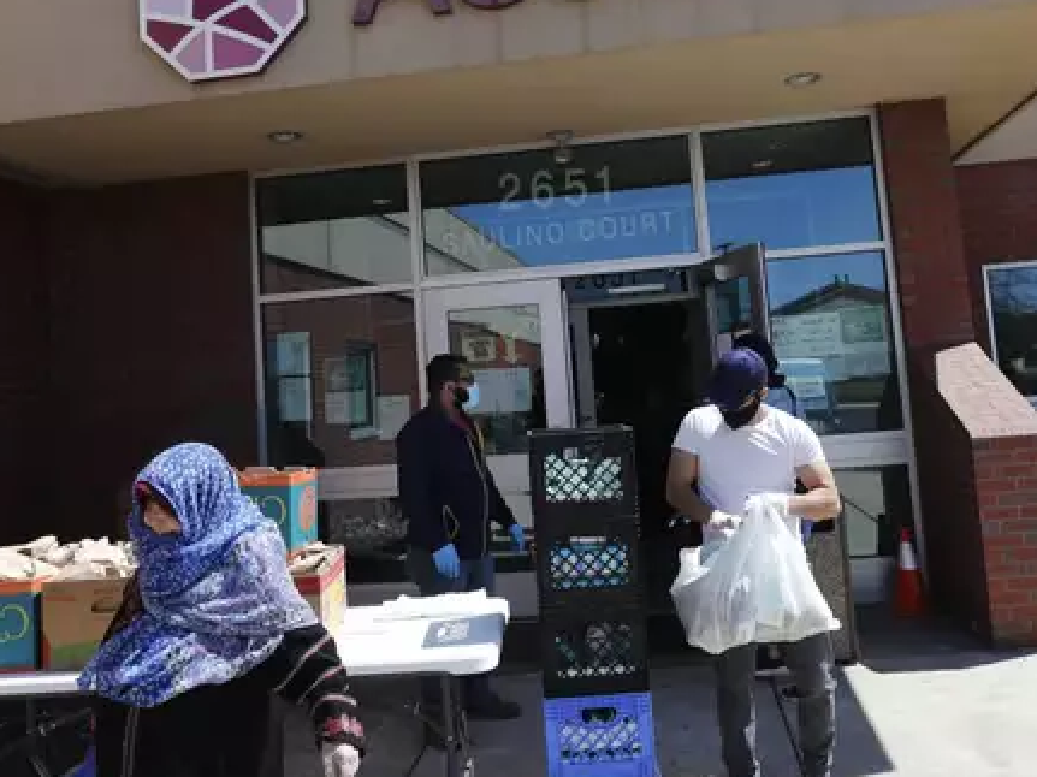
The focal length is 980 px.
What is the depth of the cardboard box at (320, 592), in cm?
380.1
